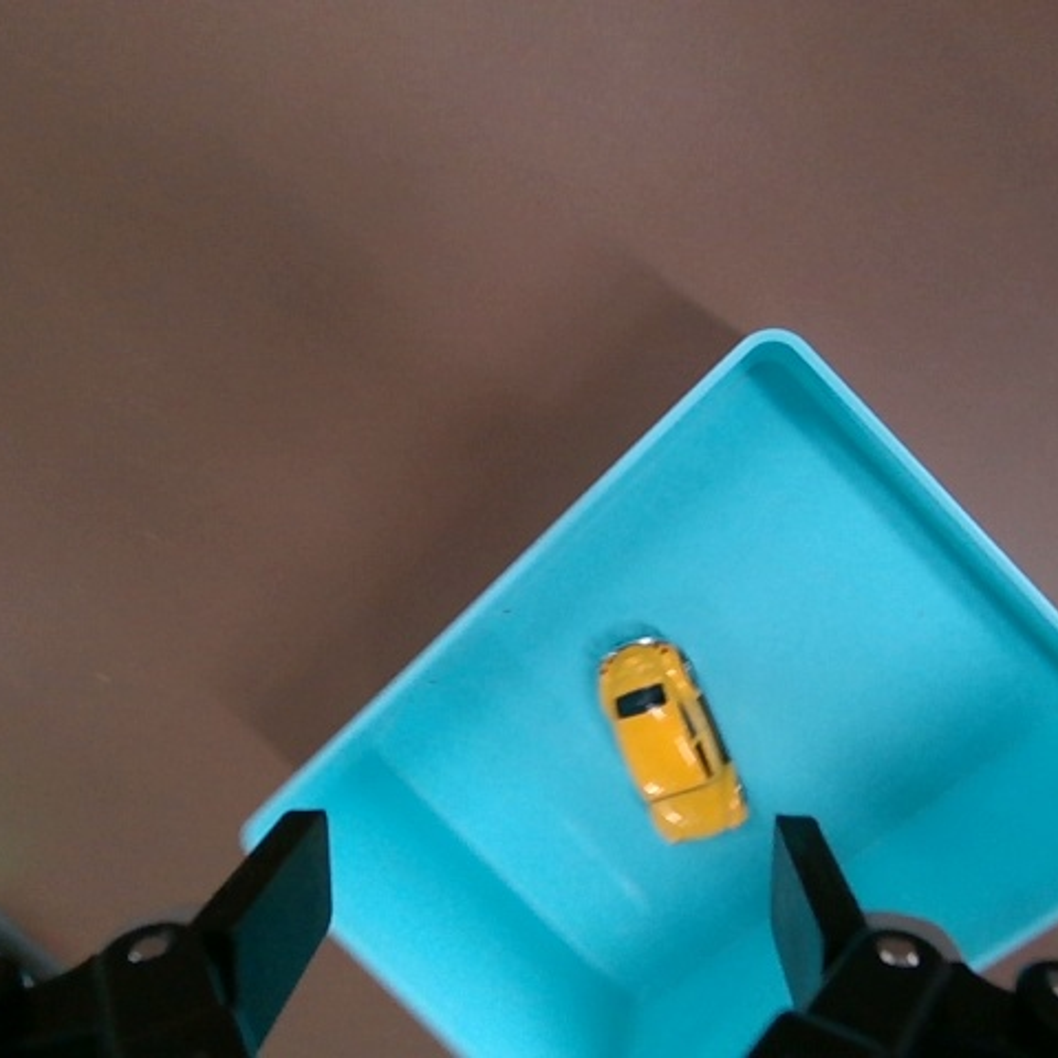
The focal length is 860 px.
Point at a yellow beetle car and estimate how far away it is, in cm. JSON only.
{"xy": [649, 695], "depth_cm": 39.8}
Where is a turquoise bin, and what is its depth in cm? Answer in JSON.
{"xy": [904, 695], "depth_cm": 41.4}
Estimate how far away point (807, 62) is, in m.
0.36
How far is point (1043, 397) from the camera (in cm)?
37.4
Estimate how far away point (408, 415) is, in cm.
42.2
